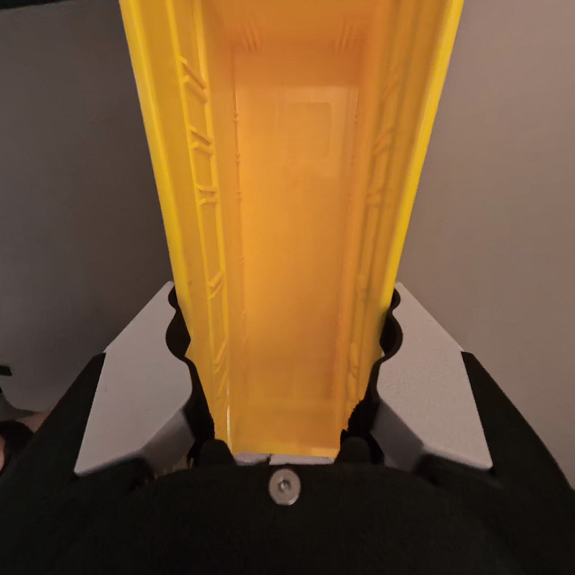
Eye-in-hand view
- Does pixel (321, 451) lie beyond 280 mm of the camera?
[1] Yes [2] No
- 2
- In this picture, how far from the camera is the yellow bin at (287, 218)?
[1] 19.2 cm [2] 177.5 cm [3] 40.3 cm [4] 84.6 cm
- 1
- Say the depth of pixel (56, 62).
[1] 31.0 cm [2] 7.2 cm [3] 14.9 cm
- 1
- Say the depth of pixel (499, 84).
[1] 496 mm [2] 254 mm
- 2
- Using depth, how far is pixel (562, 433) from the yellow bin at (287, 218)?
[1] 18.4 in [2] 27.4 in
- 1
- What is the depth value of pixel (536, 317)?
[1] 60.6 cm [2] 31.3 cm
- 2
